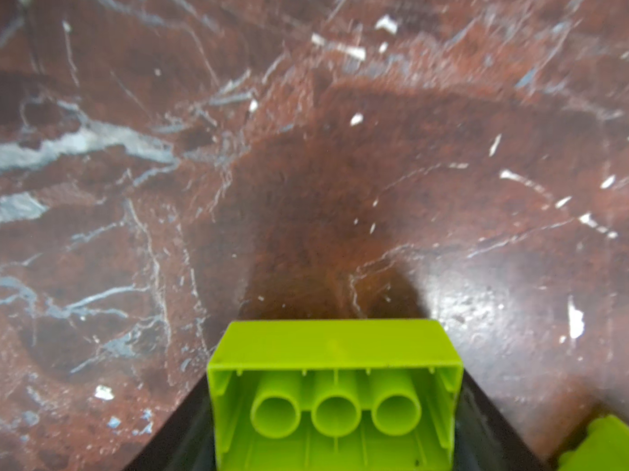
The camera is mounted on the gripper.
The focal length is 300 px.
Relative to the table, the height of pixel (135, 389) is 0.0 centimeters.
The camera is 9.3 centimeters above the table.
